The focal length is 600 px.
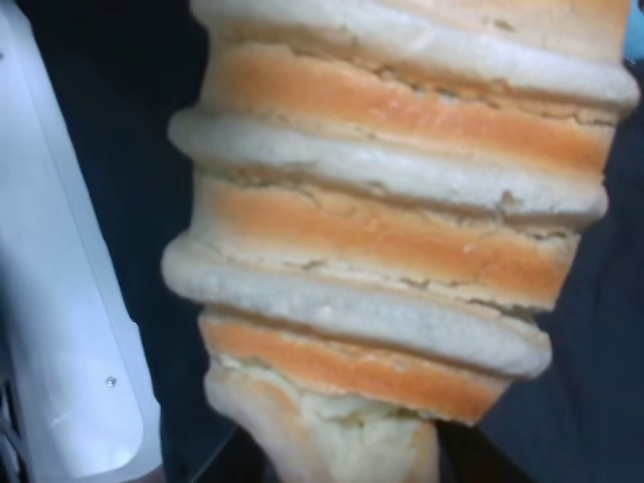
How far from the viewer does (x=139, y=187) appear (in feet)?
1.042

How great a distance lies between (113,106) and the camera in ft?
1.026

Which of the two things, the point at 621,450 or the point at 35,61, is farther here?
the point at 35,61

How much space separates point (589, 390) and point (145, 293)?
0.240 metres

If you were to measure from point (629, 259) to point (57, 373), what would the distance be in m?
0.434

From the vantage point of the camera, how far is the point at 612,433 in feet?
1.062

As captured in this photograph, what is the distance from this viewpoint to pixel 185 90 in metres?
0.310

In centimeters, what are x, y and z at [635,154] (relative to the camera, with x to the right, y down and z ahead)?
(15.7, -4.5, 30.5)

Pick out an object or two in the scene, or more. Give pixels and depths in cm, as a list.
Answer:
- white housing (60, 303): 50.3 cm

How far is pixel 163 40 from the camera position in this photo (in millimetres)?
308

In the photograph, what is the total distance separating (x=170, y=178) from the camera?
31.6cm

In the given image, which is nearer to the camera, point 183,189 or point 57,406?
point 183,189

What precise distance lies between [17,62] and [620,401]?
0.479 m

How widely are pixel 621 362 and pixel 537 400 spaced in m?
0.047

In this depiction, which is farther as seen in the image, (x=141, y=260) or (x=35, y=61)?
(x=35, y=61)

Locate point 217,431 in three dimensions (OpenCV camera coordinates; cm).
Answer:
(-5.6, 10.2, 33.3)

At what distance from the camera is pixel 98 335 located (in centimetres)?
50.6

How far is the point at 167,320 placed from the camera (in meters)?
0.326
